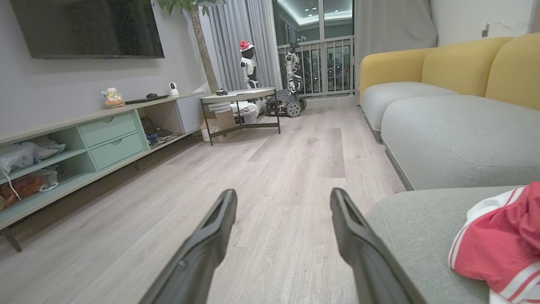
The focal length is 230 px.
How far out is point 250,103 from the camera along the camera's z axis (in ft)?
11.094

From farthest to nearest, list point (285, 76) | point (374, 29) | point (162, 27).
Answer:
1. point (285, 76)
2. point (374, 29)
3. point (162, 27)

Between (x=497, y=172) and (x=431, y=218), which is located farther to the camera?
(x=497, y=172)

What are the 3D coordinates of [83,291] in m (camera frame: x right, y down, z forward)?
(-0.656, 0.490, 0.825)

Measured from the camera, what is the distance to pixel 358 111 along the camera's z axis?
3.010 meters

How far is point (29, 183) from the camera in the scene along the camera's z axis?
127.8cm

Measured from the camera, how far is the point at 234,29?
11.891 ft

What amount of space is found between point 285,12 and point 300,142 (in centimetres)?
270.0

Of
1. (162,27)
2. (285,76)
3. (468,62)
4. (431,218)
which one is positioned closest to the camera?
(431,218)

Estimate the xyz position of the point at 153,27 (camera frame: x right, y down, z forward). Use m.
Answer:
(-1.137, -1.214, 2.369)

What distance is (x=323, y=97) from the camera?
3.983 m

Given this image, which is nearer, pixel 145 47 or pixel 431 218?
pixel 431 218

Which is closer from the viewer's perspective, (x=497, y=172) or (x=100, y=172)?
(x=497, y=172)

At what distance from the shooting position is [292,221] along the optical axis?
1.025 meters

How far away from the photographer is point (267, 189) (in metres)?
1.360

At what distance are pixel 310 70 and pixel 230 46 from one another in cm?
132.6

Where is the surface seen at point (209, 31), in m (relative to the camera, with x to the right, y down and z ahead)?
(-0.858, -1.721, 3.461)

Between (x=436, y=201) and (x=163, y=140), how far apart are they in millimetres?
2094

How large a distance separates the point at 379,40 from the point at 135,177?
3384mm

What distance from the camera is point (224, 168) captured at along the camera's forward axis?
1770 millimetres

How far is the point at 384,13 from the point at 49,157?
12.499 ft

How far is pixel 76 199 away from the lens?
1.635 metres

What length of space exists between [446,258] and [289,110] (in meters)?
3.133
